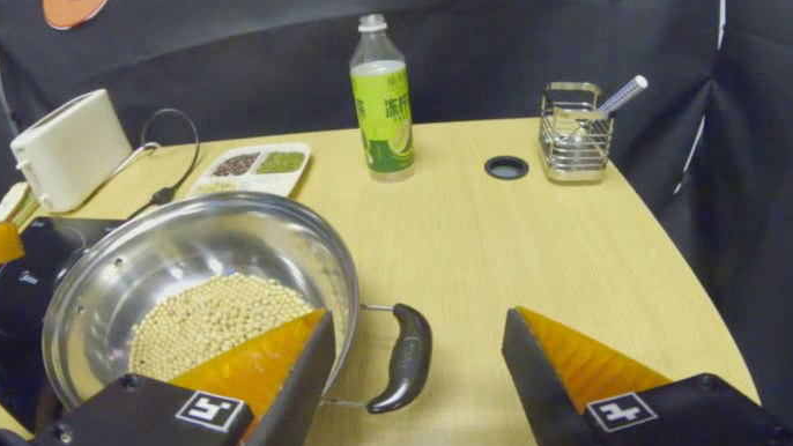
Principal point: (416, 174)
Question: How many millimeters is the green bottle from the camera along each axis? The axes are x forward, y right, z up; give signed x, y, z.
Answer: (376, -38, 121)

